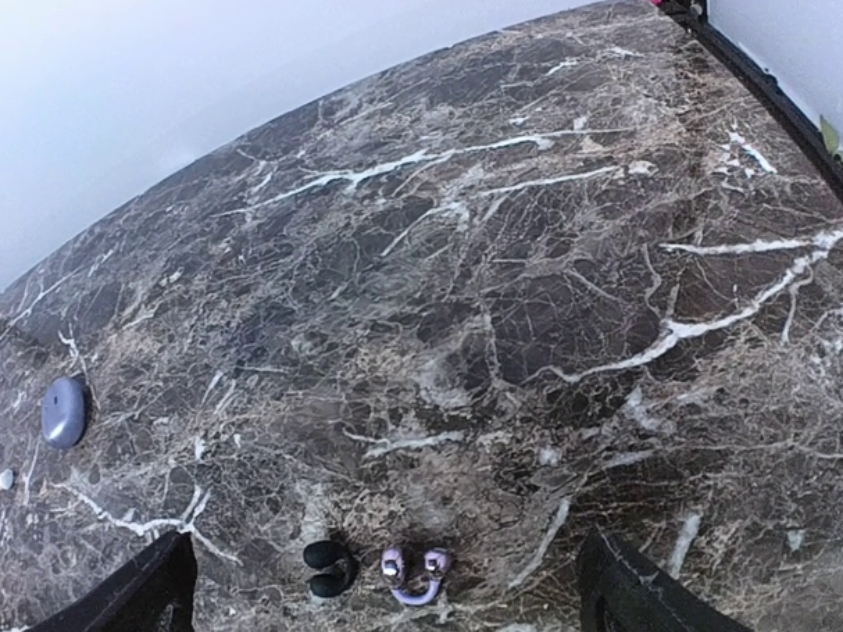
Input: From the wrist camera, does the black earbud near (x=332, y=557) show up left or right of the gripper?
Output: left
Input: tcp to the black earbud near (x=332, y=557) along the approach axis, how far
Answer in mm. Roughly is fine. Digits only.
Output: 65
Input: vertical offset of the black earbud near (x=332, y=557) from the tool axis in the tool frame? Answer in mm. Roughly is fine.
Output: down by 86
